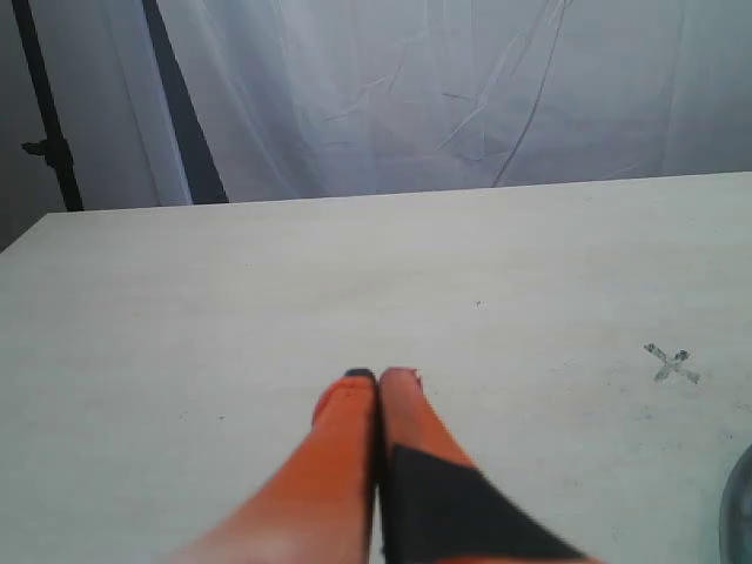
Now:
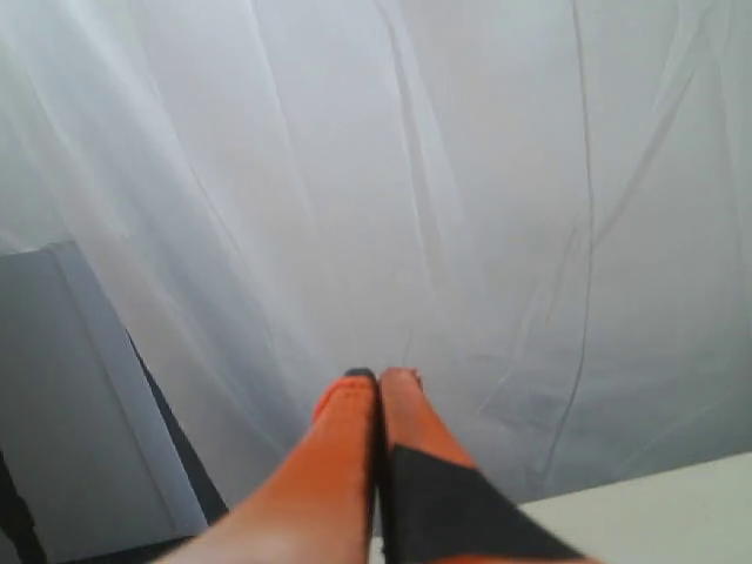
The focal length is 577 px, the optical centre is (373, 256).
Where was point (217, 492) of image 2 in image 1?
[221, 186]
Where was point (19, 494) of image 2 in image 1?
[62, 134]
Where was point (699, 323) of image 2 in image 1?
[633, 94]
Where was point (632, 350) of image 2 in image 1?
[575, 110]
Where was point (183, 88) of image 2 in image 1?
out of view
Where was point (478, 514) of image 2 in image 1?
on the gripper
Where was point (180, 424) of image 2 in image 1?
[194, 115]
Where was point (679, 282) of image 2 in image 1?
[626, 53]
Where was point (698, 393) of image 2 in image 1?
[618, 156]
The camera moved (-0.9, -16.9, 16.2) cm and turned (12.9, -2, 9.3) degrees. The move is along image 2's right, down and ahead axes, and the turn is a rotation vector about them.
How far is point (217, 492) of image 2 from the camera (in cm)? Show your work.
Match in image 1: (221, 186)
Lens distortion: small
With the camera's turn undone = (221, 186) rotated by (-12.9, 2, -9.3) degrees = (243, 340)
Disparity in y = 340 - 492 = -152 px
Pixels from centre = 340 - 256 = 84 px
Depth = (focal length * move down - pixels from centre * move ahead) / disparity = (577 * (-16.9) - 84 * 16.2) / (-152) = (-9751.3 - 1360.8) / (-152) = -11112.1 / (-152) = 73.1 cm
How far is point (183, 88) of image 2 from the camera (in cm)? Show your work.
Match in image 1: out of view, so can't triangulate
Depth by eye: about 54.5 cm
